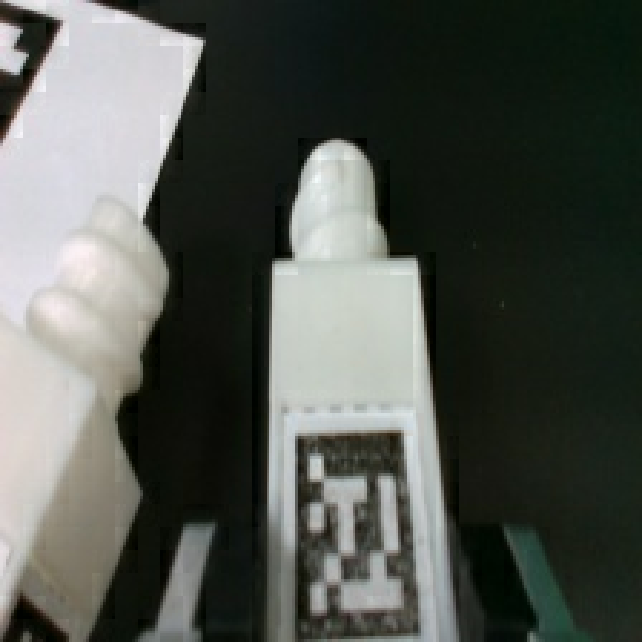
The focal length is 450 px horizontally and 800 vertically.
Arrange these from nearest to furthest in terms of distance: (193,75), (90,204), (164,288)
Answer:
1. (164,288)
2. (90,204)
3. (193,75)

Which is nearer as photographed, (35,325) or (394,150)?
(35,325)

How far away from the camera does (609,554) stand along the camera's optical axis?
0.362 ft

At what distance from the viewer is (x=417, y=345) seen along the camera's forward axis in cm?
8.3

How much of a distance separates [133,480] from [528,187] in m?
0.127

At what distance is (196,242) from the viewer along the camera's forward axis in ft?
0.440

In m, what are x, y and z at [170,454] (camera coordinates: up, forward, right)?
(-0.019, 0.113, -0.039)

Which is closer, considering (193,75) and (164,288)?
(164,288)

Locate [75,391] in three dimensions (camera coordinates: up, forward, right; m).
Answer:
(-0.008, 0.084, -0.046)

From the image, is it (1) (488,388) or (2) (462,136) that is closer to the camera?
(1) (488,388)

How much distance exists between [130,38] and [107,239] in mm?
77

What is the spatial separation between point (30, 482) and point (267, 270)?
68mm

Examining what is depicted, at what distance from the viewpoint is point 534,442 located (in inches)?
4.67

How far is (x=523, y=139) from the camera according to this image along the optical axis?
0.155m

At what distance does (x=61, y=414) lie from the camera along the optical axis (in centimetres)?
8.3

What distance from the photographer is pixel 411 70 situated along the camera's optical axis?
6.45 inches

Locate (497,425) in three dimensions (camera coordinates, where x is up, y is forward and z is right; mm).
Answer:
(-16, 120, 45)

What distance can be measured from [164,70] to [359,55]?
2.70 inches

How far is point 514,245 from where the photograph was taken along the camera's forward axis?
14.0 centimetres

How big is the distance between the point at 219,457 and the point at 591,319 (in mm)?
108

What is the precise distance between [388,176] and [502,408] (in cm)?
5.4

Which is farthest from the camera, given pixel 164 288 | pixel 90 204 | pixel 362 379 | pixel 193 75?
pixel 193 75

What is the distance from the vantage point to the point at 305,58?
0.163 meters
